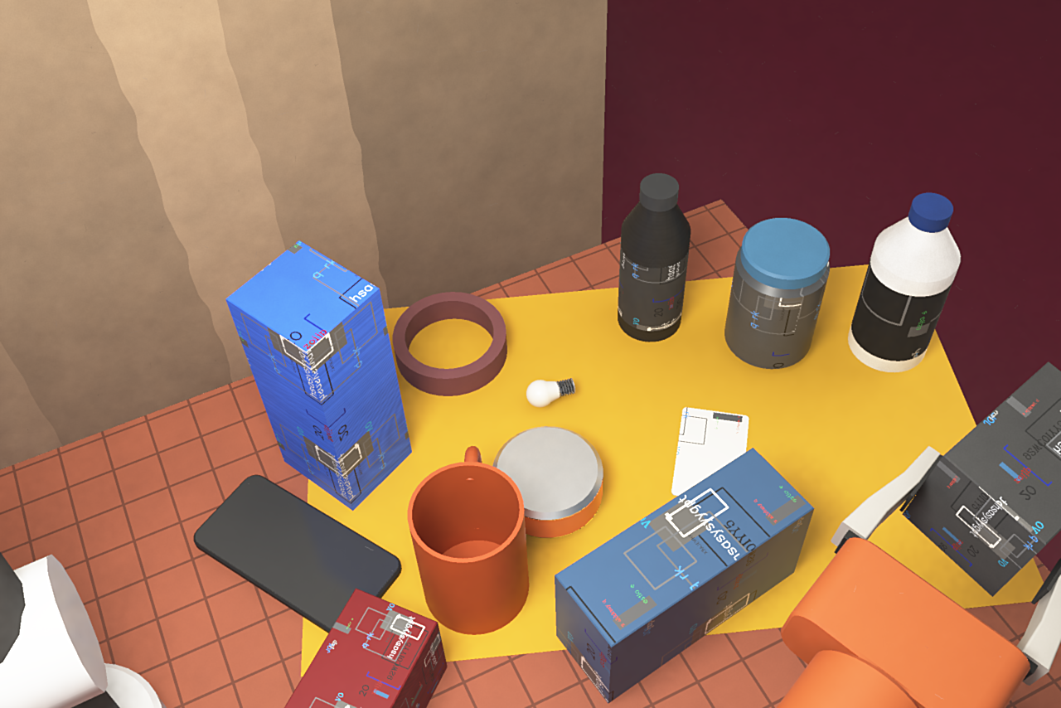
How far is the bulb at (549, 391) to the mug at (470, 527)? About 14.3 centimetres
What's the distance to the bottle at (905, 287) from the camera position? About 86.3 centimetres
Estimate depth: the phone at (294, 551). About 84.0 centimetres
